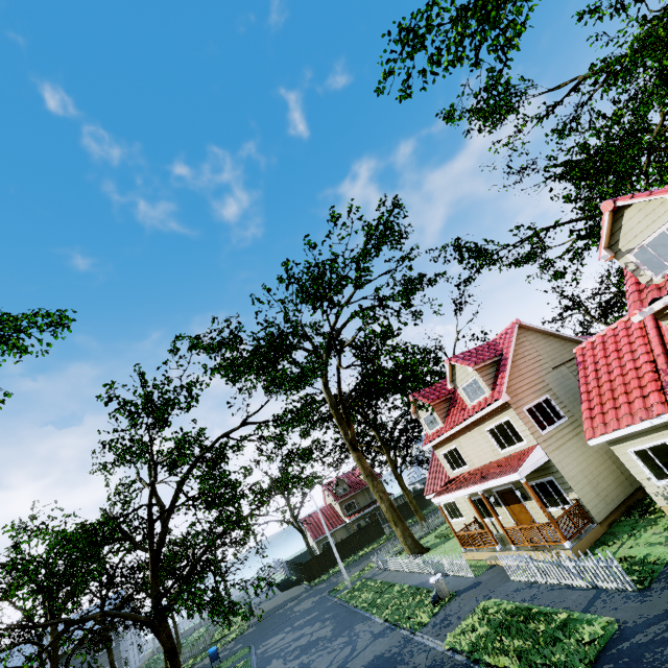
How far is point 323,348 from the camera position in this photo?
1554 cm

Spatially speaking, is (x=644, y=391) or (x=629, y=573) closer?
(x=629, y=573)

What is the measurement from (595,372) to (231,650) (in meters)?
35.9

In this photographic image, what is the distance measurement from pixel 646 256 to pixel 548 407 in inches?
346

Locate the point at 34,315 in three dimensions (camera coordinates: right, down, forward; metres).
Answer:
(-14.26, -0.87, 15.92)

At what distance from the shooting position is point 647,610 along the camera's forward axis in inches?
345

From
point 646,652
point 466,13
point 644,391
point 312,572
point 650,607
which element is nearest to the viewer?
point 646,652

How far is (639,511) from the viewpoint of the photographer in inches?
544

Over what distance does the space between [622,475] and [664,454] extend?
166 inches

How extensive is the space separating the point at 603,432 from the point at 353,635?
16365 millimetres

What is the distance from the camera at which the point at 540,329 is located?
19000 mm

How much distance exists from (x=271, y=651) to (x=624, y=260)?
29981 millimetres

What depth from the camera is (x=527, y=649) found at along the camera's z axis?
973 centimetres

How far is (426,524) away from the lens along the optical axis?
104ft

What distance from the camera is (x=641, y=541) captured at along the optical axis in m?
11.7

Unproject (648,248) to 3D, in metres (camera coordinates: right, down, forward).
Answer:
(9.43, -2.55, 10.01)

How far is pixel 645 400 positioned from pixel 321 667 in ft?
60.9

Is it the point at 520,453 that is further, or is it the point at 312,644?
the point at 312,644

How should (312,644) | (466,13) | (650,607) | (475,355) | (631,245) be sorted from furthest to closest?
(312,644) → (475,355) → (466,13) → (631,245) → (650,607)

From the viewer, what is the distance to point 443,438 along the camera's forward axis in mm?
20406

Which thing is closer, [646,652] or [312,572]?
[646,652]

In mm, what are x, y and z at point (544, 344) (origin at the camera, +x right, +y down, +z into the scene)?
(11816, 616, 18766)

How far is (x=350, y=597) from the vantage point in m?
25.1
